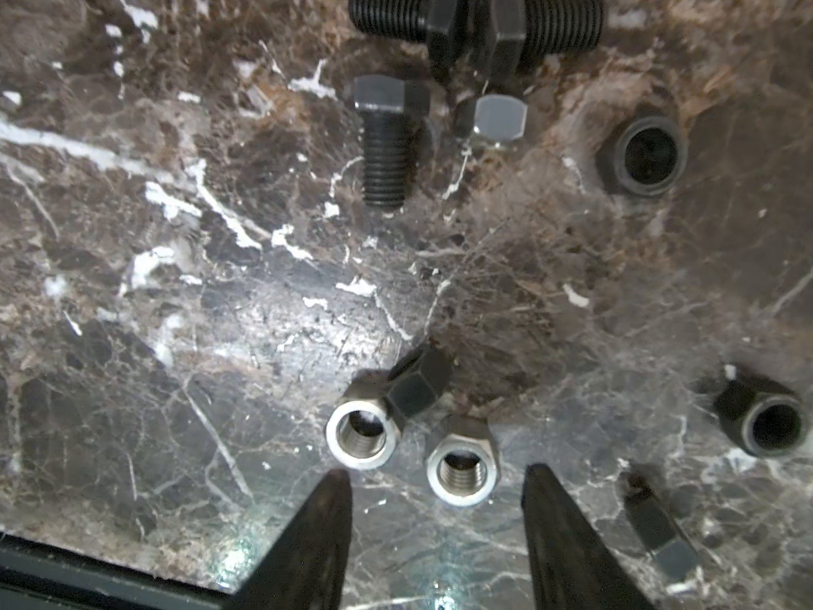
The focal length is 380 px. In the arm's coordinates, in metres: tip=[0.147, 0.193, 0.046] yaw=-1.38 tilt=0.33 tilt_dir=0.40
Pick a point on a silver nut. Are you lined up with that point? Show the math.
Silver nut: pixel (459, 453)
Spot straight below the gripper: (446, 422)
Offset right in the picture: about 0.004 m
Offset up in the picture: about -0.014 m
Picture right, in the arm's axes = (cos(yaw), sin(yaw)) = (cos(-1.38), sin(-1.38)) = (0.190, -0.982)
Picture up, in the arm's axes = (-sin(yaw), cos(yaw)) = (0.982, 0.190)
Move = offset right * picture right + offset up * picture up = 0.004 * (0.190, -0.982) + (-0.014) * (0.982, 0.190) = (-0.013, -0.007) m
Target = tip + move = (0.147, 0.193) + (-0.013, -0.007) = (0.134, 0.186) m
Distance to move = sqrt((-0.013)^2 + (-0.007)^2) = 0.015 m
Lined up (within 0.02 m)? 0.015 < 0.02, so yes
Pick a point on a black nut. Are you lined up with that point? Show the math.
Black nut: pixel (419, 379)
Spot straight below the gripper: (446, 422)
Offset right in the picture: about -0.008 m
Offset up in the picture: about 0.020 m
Picture right, in the arm's axes = (cos(yaw), sin(yaw)) = (cos(-1.38), sin(-1.38)) = (0.190, -0.982)
Picture up, in the arm's axes = (-sin(yaw), cos(yaw)) = (0.982, 0.190)
Move = offset right * picture right + offset up * picture up = -0.008 * (0.190, -0.982) + 0.020 * (0.982, 0.190) = (0.018, 0.012) m
Target = tip + move = (0.147, 0.193) + (0.018, 0.012) = (0.165, 0.205) m
Distance to move = sqrt(0.018^2 + 0.012^2) = 0.022 m
Lined up (within 0.02 m)? 0.022 >= 0.02, so no
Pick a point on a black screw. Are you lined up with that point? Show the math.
Black screw: pixel (392, 103)
Spot straight below the gripper: (446, 422)
Offset right in the picture: about -0.014 m
Offset up in the picture: about 0.090 m
Picture right, in the arm's axes = (cos(yaw), sin(yaw)) = (cos(-1.38), sin(-1.38)) = (0.190, -0.982)
Picture up, in the arm's axes = (-sin(yaw), cos(yaw)) = (0.982, 0.190)
Move = offset right * picture right + offset up * picture up = -0.014 * (0.190, -0.982) + 0.090 * (0.982, 0.190) = (0.086, 0.031) m
Target = tip + move = (0.147, 0.193) + (0.086, 0.031) = (0.233, 0.224) m
Distance to move = sqrt(0.086^2 + 0.031^2) = 0.091 m
Lined up (within 0.02 m)? 0.091 >= 0.02, so no
